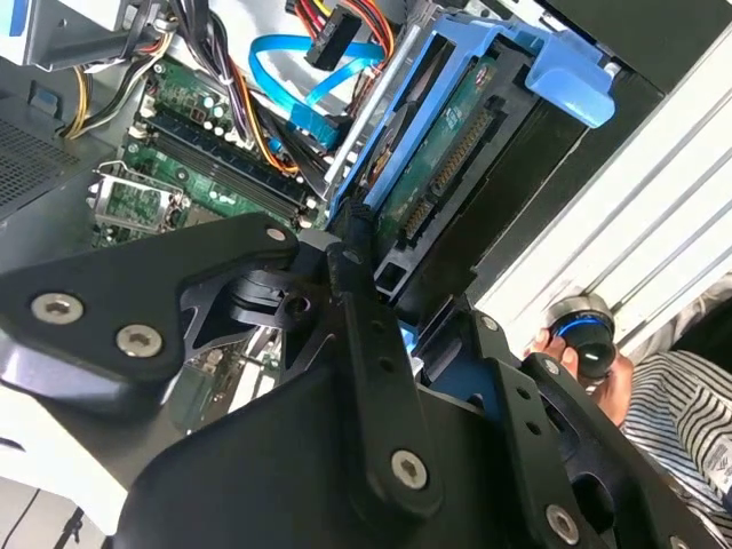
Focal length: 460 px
- Guess how far the surface at 620,479 is from the lens.
a: 2.2 inches
b: 3.5 inches
- b
- Next: the surface at 554,113 or the surface at 434,325, which is closer to the camera?
a: the surface at 434,325
b: the surface at 554,113
- b
- Checking: how far is the surface at 577,164 from my camera right now?
a: 3.4 inches
b: 8.2 inches
c: 5.3 inches
- b
- Which one is closer to the lens, the surface at 114,400 or the surface at 708,332, in this image?
a: the surface at 708,332
b: the surface at 114,400
- b
- does the surface at 249,229 sit further than 2.6 inches away from the lens
a: No
b: Yes
- b
- In the actual world, the surface at 434,325 is how far from the surface at 249,229?
a: 1.4 inches
b: 3.9 inches
c: 2.3 inches
- c
